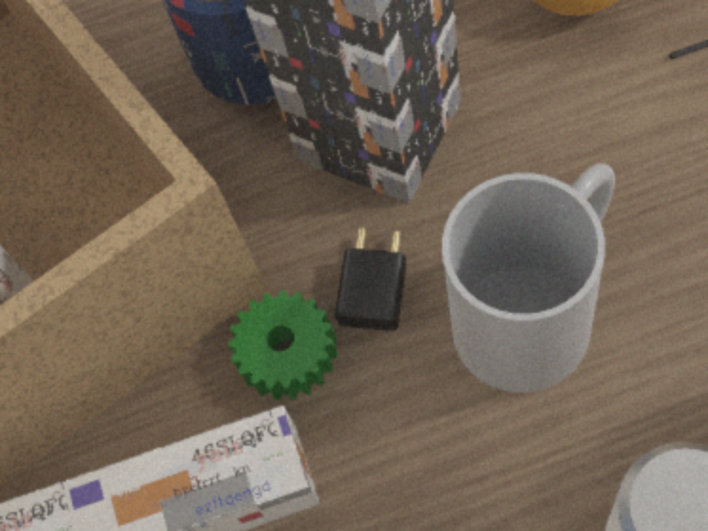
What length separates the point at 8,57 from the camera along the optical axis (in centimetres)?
72.4

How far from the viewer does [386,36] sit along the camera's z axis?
0.520 m

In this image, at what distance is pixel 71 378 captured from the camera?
1.904ft

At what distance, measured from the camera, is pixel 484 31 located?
0.695 metres

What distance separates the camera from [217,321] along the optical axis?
0.634m

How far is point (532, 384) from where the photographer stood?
0.589 meters

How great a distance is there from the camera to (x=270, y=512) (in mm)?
576

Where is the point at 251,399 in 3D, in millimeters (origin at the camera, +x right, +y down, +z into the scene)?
(-53, 70, 619)

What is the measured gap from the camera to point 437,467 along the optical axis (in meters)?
0.591

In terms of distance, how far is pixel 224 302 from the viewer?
0.624 meters
